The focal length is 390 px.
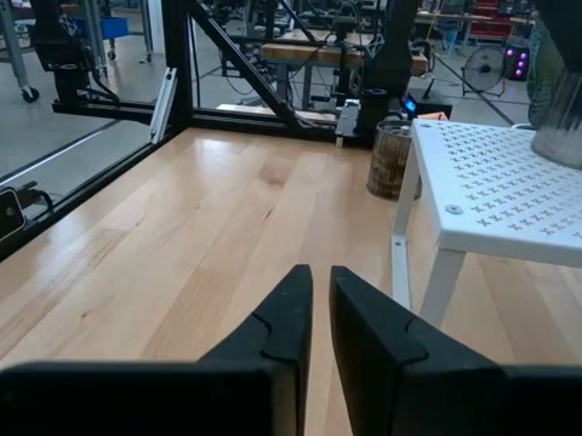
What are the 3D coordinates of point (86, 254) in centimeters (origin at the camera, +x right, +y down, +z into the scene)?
(-20.6, 3.7, 39.4)

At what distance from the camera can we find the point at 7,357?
11.15 inches

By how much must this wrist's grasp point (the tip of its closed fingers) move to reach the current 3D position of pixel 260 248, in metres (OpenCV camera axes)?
(-0.042, 0.015, 0.309)

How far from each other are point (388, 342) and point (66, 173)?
8.650 feet

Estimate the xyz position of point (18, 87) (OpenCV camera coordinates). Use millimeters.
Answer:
(-2671, -1279, 3802)

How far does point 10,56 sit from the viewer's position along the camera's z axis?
3.265 metres

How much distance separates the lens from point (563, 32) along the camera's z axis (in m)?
0.271

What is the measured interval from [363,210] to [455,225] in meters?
0.295

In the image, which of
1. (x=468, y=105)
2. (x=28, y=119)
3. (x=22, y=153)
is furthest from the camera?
(x=468, y=105)

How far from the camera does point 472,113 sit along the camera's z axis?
331.4cm

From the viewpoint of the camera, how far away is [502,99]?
363.7 cm

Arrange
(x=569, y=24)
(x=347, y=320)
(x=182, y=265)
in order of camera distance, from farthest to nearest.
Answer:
(x=182, y=265) > (x=569, y=24) > (x=347, y=320)

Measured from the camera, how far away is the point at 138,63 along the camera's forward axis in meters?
4.207

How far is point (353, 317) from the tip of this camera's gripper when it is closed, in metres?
0.028

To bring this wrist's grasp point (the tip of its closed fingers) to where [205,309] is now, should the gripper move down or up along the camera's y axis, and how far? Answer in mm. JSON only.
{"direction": "down", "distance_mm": 60}

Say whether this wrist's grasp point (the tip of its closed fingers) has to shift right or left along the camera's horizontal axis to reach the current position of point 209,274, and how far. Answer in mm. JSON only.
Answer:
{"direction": "left", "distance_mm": 88}

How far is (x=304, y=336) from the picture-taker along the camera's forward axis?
0.074 m

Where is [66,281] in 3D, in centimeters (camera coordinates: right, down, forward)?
(-20.7, 5.8, 35.8)

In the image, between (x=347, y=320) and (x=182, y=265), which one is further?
(x=182, y=265)

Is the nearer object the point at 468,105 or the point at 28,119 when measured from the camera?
the point at 28,119

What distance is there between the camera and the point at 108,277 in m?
0.365

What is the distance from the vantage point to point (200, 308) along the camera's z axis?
338mm

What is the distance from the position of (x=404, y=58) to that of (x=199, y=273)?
0.477 metres

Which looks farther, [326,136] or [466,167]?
[326,136]

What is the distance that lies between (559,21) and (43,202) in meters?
0.522

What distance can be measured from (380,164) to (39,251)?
16.21 inches

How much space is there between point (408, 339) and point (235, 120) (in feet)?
2.378
